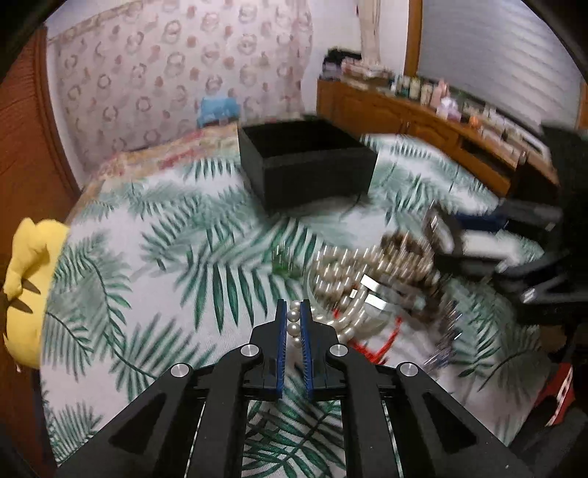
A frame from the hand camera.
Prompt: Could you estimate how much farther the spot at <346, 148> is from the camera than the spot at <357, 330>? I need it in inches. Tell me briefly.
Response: About 4.7 in.

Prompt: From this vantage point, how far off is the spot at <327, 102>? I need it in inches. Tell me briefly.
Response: Somewhere near 70.4 in.

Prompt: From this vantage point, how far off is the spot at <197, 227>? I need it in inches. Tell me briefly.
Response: Roughly 8.2 in.

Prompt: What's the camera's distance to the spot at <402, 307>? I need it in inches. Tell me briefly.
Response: 6.2 in.

